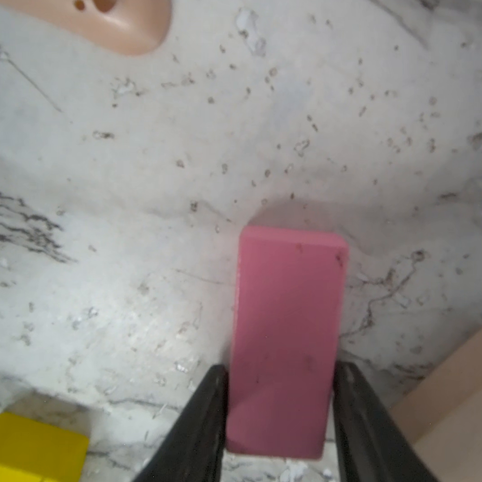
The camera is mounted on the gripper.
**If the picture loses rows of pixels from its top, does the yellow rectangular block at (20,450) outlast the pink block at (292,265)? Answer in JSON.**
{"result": "yes"}

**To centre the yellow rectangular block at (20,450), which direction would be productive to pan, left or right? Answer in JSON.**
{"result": "left"}

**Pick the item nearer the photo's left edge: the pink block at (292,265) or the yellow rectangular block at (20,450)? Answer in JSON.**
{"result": "the yellow rectangular block"}

